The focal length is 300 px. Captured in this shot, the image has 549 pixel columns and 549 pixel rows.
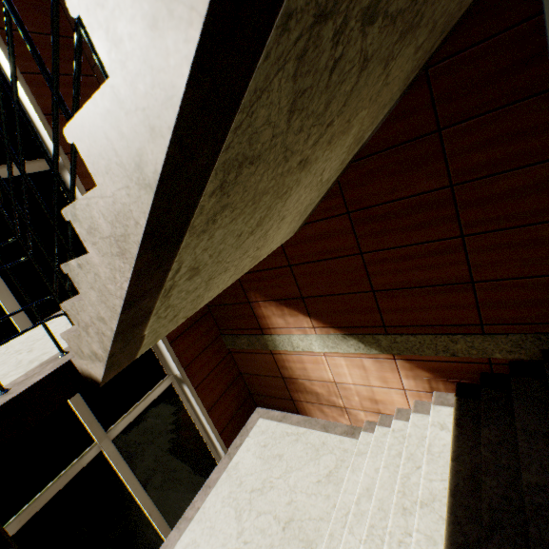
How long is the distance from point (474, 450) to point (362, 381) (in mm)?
1625

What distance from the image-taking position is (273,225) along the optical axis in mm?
2293

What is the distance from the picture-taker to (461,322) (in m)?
3.31

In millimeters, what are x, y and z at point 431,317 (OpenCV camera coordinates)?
(1759, 474, 3458)

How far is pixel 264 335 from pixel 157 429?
2.13m

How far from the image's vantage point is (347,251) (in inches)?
142

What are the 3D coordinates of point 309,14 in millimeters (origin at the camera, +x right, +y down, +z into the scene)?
(88, -647, 737)

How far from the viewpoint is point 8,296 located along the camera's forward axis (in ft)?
11.1

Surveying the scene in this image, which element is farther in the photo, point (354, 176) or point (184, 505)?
point (184, 505)

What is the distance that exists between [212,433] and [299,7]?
18.8 feet

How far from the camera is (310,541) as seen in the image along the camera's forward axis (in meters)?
3.71

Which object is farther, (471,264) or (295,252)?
(295,252)

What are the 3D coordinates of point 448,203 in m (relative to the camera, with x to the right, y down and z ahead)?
(1.63, -0.67, 2.85)

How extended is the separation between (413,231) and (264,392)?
4093 millimetres

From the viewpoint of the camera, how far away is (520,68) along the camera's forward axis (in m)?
2.21

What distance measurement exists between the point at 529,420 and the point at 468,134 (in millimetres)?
2458

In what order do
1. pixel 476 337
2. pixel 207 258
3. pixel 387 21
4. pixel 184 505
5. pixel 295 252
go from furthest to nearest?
pixel 184 505, pixel 295 252, pixel 476 337, pixel 207 258, pixel 387 21

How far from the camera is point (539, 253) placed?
2685 millimetres

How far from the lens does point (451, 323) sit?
3374mm

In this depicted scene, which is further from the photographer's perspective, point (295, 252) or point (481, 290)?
point (295, 252)

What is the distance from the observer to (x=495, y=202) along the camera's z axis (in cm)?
267

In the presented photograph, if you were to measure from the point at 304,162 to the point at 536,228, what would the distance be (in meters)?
2.27

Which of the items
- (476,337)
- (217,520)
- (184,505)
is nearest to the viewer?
(476,337)
